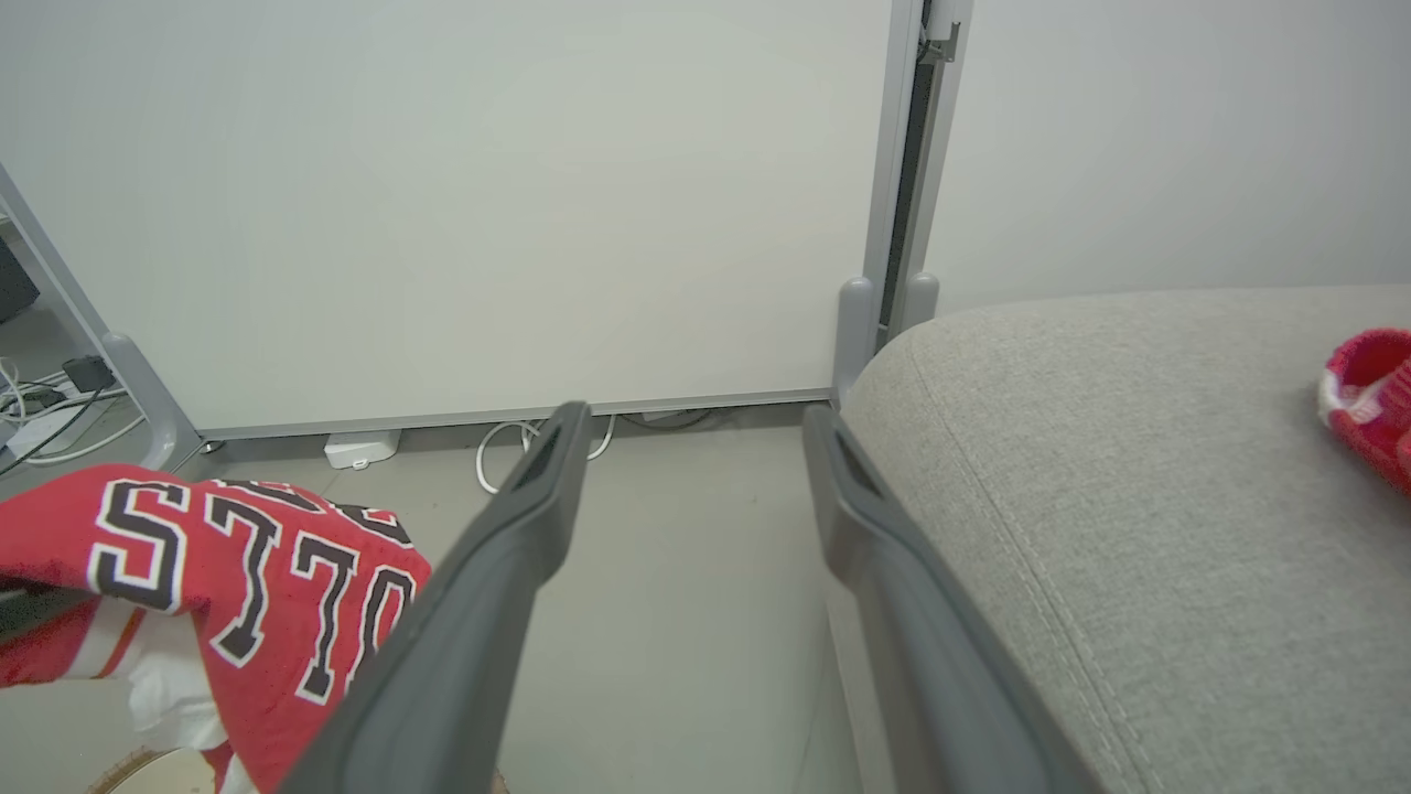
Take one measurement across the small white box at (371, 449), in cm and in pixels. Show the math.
Physical span ≈ 10.0 cm
Edges: (325, 453), (397, 448)
Apparent span = √((397 - 325)² + (453 - 448)²) = 72 px
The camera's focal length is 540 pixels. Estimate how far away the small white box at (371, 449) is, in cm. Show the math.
Distance = focal length · physical span / apparent span = 540 · 10.0 / 72 = 75.0 cm
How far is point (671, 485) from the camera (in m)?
0.719
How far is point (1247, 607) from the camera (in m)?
0.163
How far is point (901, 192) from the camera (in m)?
0.600
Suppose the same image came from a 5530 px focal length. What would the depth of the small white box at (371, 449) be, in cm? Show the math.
Distance = focal length · physical span / apparent span = 5530 · 10.0 / 72 = 768.1 cm
